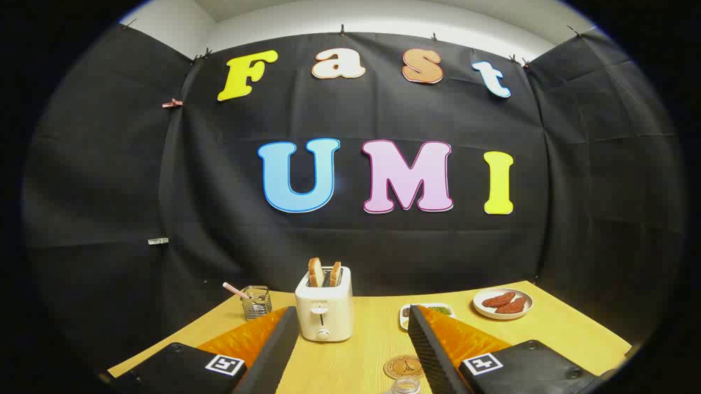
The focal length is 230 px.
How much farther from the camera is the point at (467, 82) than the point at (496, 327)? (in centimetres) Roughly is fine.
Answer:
44 cm.
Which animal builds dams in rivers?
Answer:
The beaver
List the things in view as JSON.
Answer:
["black curtain", "colourful letters", "clips", "table", "toaster", "bread slices", "wire mesh cup", "round plate with reddish-brown food", "small white dish with green contents", "round brown coaster", "small clear container", "gripper fingers"]
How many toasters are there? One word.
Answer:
One
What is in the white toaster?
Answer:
Slices of bread are in the white toaster.
